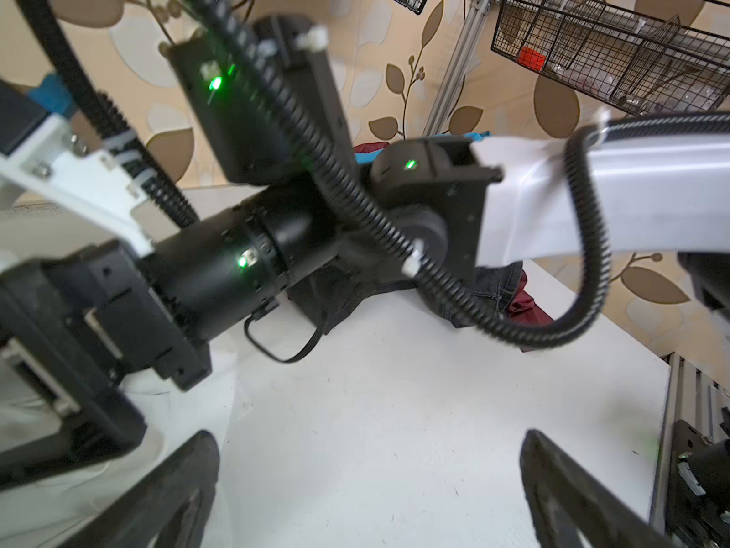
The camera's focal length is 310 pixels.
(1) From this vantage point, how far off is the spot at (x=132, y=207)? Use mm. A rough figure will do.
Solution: about 128 mm
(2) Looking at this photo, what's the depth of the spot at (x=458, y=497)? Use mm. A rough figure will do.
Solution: about 293 mm
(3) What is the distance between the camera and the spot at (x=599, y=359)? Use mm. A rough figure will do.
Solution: about 509 mm
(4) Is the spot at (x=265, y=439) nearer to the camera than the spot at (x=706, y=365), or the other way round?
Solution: the spot at (x=265, y=439)
